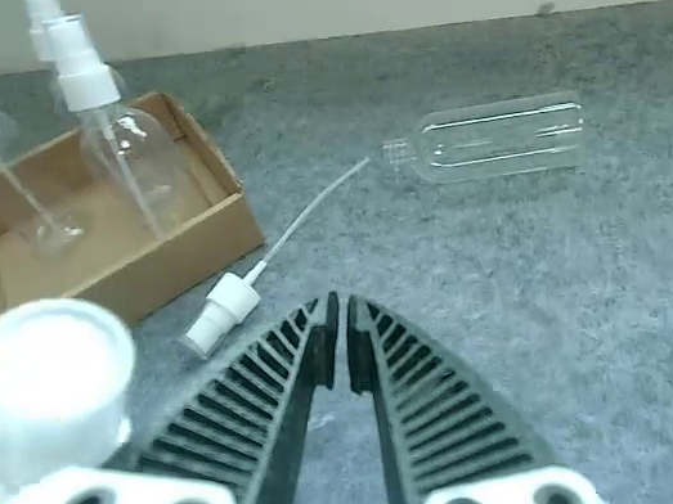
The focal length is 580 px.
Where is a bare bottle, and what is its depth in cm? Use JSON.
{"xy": [498, 138], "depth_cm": 36.0}
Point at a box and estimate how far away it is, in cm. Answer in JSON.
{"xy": [152, 260], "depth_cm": 30.0}
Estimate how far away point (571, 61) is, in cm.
39.9
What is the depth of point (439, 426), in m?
0.090
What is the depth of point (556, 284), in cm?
27.7
